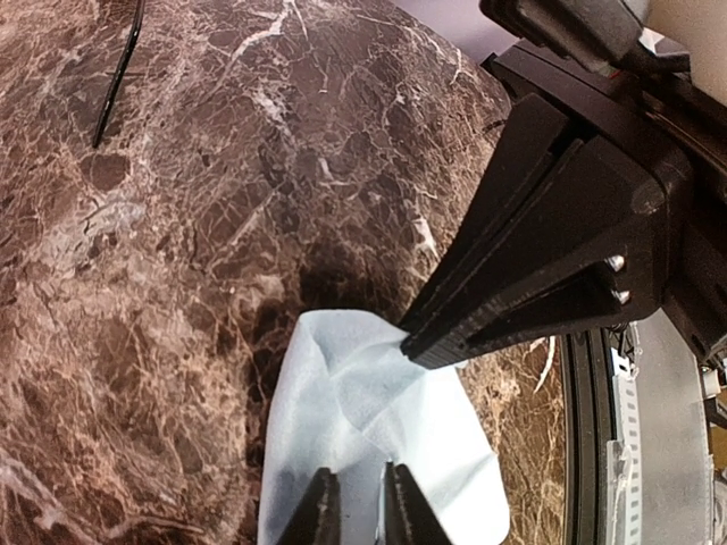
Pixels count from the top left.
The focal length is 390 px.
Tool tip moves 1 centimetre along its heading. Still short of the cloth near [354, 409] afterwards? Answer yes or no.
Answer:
Yes
